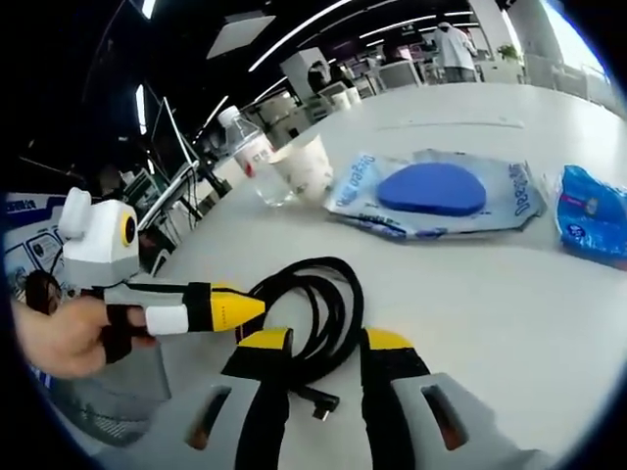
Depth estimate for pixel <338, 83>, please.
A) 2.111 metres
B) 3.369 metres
A
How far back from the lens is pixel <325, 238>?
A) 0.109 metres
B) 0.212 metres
B
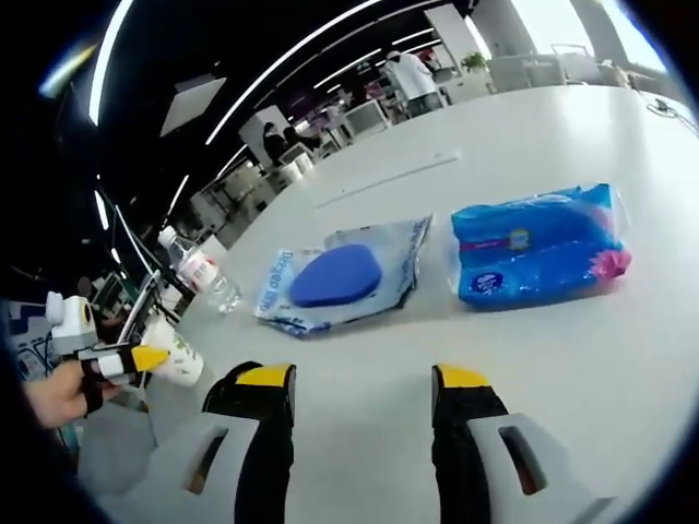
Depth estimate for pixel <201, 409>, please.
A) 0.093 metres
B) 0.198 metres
B
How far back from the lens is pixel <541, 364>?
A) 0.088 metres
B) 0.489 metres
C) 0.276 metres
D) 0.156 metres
A
